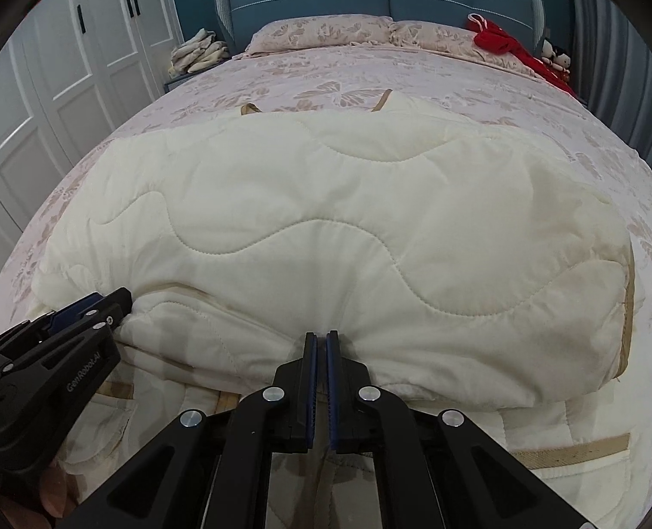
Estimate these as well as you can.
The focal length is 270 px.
- Which is closest to the camera between pixel column 303, row 398 and pixel column 288, row 203? Reply in plain English.
- Between pixel column 288, row 203 and pixel column 303, row 398, the nearer to the camera turns out to be pixel column 303, row 398.
- Tell me which of pixel column 333, row 107 and pixel column 551, row 254 sits nearer to the lens. Reply in plain English.
- Of pixel column 333, row 107 and pixel column 551, row 254, nearest the camera position is pixel column 551, row 254.
- Estimate how far from the lens pixel column 444, row 225 is. Reply in plain English.
- Relative to the camera, pixel column 444, row 225 sits at a depth of 4.2 inches.
